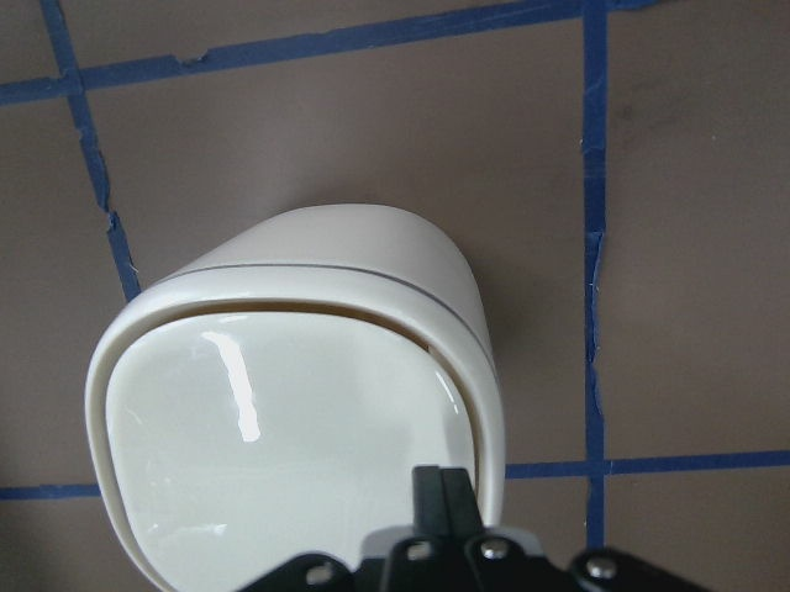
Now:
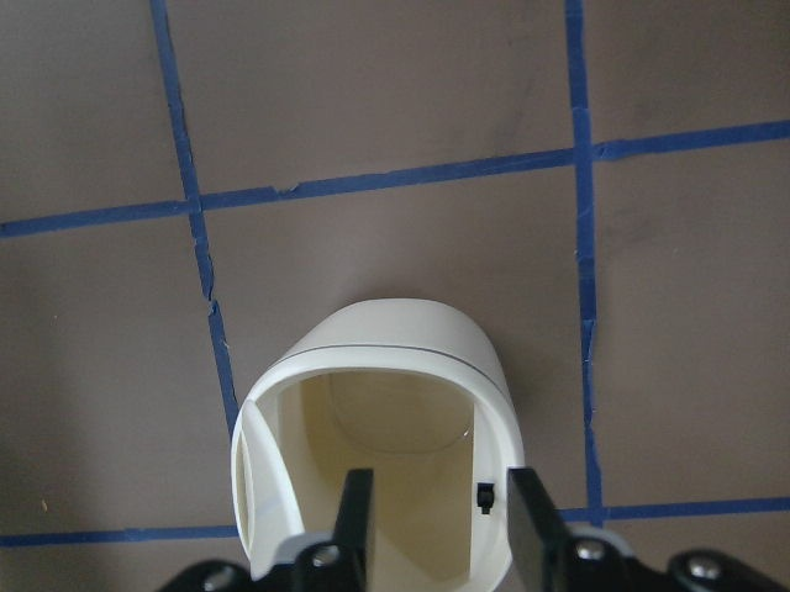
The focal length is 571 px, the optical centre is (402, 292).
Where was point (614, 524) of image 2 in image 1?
[618, 479]
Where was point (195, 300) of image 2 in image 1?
[89, 212]
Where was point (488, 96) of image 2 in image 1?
out of view
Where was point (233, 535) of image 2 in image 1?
hidden
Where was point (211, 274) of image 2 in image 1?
[105, 177]
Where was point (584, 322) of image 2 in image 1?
[590, 235]
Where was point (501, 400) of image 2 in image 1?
[469, 343]
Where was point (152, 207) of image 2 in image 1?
[18, 88]
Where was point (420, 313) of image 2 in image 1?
[368, 223]
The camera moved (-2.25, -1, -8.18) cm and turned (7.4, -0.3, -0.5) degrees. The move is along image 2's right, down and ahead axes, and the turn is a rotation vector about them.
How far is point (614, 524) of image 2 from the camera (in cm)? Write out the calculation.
Same point in image 1: (618, 479)
Lens distortion: small
Without the rotation = (618, 479) rotated by (-7.4, 0.3, 0.5) degrees = (631, 567)
Shift in y = 567 - 524 = 43 px
Pixels from centre = 567 - 292 = 275 px
Depth = (focal length * move down - pixels from centre * move ahead) / shift = (571 * (-1) - 275 * (-8.18)) / 43 = (-571 - (-2249.5)) / 43 = 1678.5 / 43 = 39.0 cm
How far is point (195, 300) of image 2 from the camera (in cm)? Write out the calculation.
Same point in image 1: (89, 212)
Lens distortion: small
Without the rotation = (89, 212) rotated by (-7.4, 0.3, 0.5) degrees = (96, 284)
Shift in x = 96 - 195 = -99 px
Pixels from centre = 96 - 402 = -306 px
Depth = (focal length * move right - pixels from centre * move ahead) / shift = (571 * (-2.25) - (-306) * (-8.18)) / (-99) = (-1284.75 - 2503.08) / (-99) = -3787.83 / (-99) = 38.3 cm
